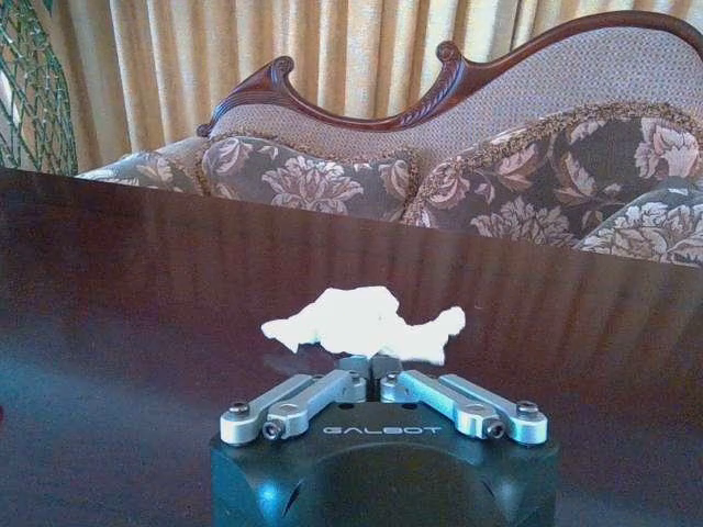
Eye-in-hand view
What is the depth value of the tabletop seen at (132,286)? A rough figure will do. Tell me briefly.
1 ft or so.
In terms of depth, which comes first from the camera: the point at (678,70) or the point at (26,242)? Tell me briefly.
That's the point at (26,242).
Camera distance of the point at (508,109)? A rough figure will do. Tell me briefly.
Somewhere near 4 ft.
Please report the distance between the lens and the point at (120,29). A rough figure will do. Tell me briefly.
The point at (120,29) sits about 7 ft away.
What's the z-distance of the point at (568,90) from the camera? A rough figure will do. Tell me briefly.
Roughly 4 ft.
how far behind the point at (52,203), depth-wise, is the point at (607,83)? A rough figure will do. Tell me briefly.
The point at (607,83) is farther by 3 ft.
